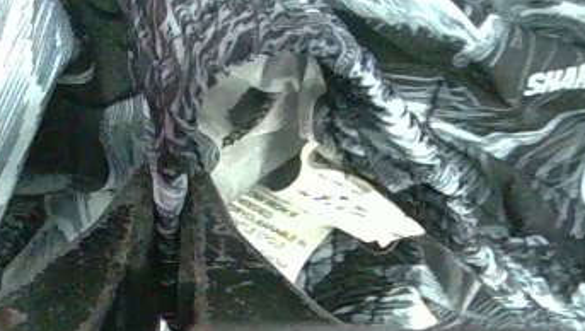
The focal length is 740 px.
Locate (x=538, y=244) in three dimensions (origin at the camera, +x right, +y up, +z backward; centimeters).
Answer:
(6.6, -2.1, -21.2)

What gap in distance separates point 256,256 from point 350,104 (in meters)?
0.081

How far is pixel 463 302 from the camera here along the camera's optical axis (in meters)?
0.206

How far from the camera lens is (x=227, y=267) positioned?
0.093 meters

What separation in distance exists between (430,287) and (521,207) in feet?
0.109

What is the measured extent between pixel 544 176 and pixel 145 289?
152 millimetres

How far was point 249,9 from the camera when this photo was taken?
5.38 inches

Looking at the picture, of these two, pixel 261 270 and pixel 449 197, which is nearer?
pixel 261 270

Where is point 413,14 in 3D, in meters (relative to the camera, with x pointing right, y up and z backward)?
(0.031, 0.039, -0.191)

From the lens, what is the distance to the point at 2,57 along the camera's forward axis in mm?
125

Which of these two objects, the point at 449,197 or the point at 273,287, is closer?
the point at 273,287

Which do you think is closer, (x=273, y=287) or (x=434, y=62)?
(x=273, y=287)

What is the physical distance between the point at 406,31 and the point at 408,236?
5.4 cm

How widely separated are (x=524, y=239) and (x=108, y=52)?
0.126m

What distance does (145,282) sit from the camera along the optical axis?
0.314 ft

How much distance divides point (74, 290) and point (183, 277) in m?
0.014

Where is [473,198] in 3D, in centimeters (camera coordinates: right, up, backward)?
(4.6, -0.8, -19.9)

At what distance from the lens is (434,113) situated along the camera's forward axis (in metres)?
0.203

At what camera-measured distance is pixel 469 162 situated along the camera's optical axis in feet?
0.661

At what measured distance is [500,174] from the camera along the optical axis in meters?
0.208

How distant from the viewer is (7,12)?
128 millimetres
